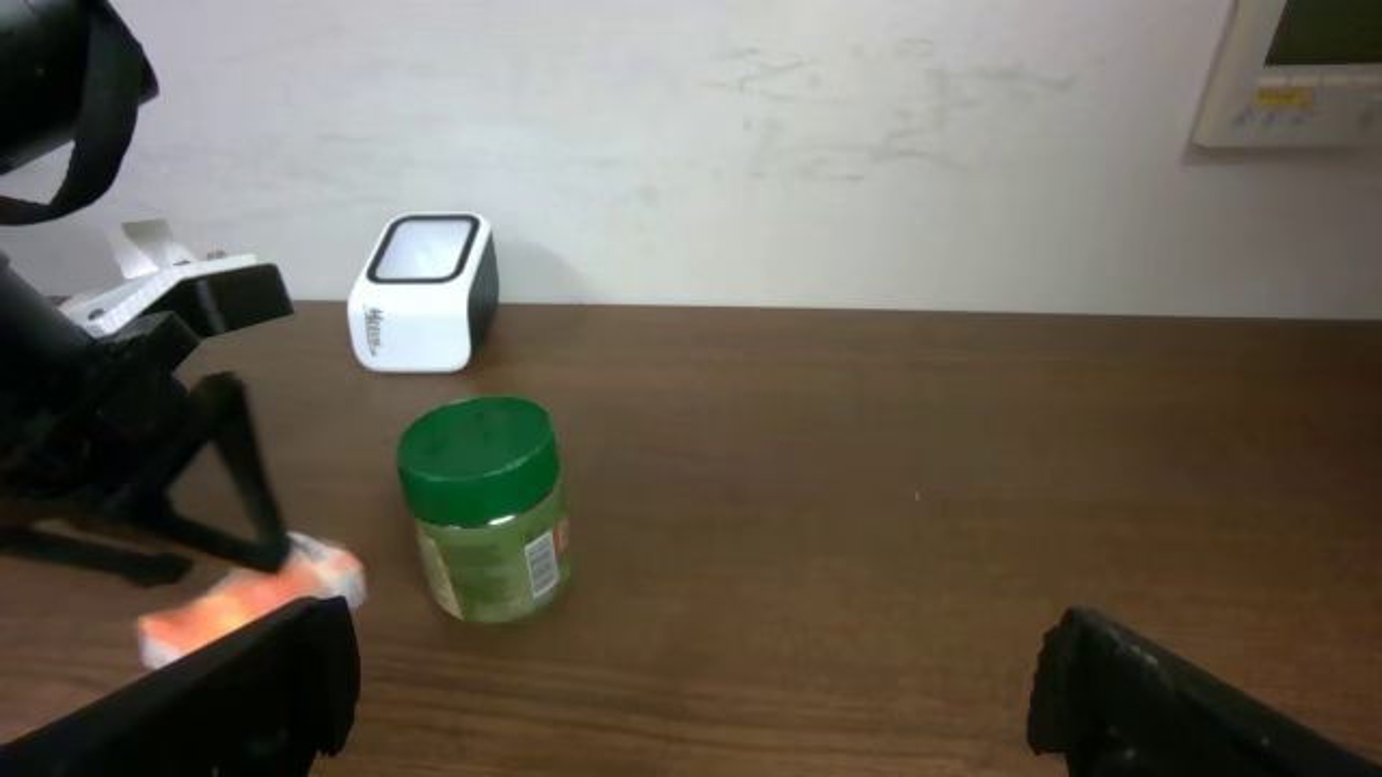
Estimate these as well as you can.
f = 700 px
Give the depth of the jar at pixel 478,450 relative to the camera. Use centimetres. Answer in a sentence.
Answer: The estimated depth of the jar at pixel 478,450 from the camera is 28.9cm.
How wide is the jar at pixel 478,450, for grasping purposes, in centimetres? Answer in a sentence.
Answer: In reality, the jar at pixel 478,450 is 6.1cm wide.
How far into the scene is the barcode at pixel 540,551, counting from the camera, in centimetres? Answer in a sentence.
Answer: The barcode at pixel 540,551 sits 30.4cm from the camera.
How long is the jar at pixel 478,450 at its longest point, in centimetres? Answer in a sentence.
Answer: Judging from the image, the jar at pixel 478,450 is about 10.0cm long.
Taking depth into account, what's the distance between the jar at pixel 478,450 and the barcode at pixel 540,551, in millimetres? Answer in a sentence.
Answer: The Euclidean distance from the jar at pixel 478,450 to the barcode at pixel 540,551 measures 53mm.
